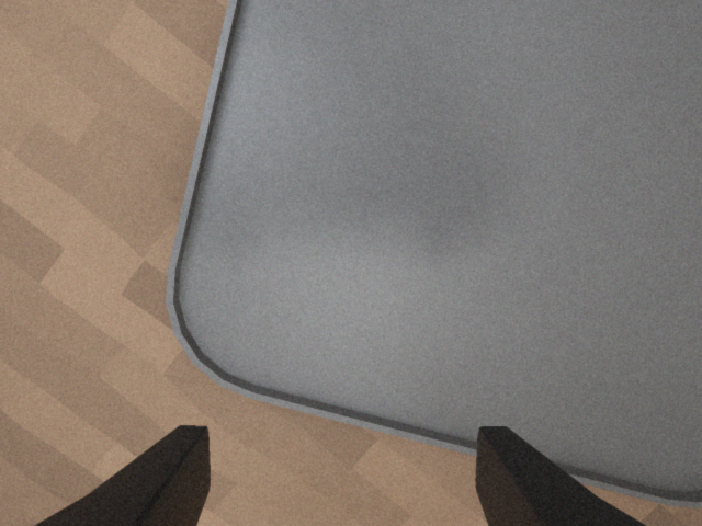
lens-to-surface at (x=283, y=434) distance (cm): 24
measured depth of the surface at (x=273, y=72) (cm): 21
the surface at (x=529, y=3)-to-surface at (x=365, y=505) depth gap (cm): 4
the tray at (x=459, y=226) z distance from camera (cm): 22
closer to viewer the surface at (x=476, y=7) vs the surface at (x=434, y=503): surface at (x=476, y=7)
spatial distance the surface at (x=283, y=434) to the tray at (x=459, y=226) (cm): 12
the surface at (x=524, y=266) camera range (cm): 23
